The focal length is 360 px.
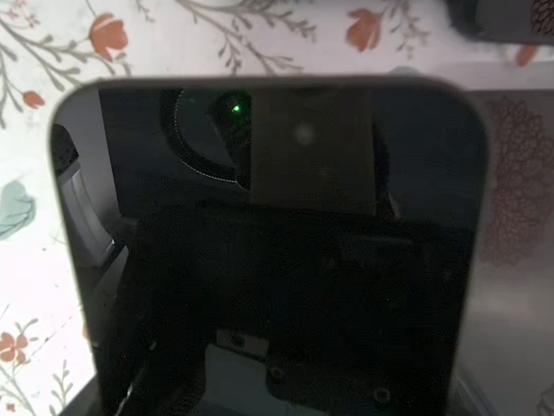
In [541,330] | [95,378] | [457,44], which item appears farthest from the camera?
[541,330]

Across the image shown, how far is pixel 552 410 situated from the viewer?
0.144m

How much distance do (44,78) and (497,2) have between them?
0.137m

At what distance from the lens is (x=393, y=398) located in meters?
0.096

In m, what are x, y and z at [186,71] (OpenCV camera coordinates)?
(-0.028, -0.040, 0.107)

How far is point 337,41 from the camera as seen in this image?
107mm

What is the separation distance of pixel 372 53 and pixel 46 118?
0.341 feet

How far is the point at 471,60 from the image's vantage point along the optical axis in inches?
4.35

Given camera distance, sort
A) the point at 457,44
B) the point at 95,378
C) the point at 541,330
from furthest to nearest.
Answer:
the point at 541,330 > the point at 457,44 > the point at 95,378

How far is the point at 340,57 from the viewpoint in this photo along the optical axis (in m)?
0.108

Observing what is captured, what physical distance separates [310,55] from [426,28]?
3.6 cm

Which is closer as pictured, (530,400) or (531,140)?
(531,140)

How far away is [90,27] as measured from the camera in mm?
102

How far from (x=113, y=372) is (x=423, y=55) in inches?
4.69

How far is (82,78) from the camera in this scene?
0.106 meters

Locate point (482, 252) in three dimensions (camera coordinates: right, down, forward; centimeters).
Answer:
(6.8, 1.3, 12.2)

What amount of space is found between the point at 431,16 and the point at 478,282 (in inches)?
3.29

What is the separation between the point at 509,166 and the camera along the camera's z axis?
4.46 inches

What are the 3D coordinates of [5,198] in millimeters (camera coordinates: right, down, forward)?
(-90, -3, 116)

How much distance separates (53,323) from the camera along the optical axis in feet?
0.427

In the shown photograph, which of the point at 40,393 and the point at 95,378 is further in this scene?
the point at 40,393

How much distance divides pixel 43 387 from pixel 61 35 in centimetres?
12.0
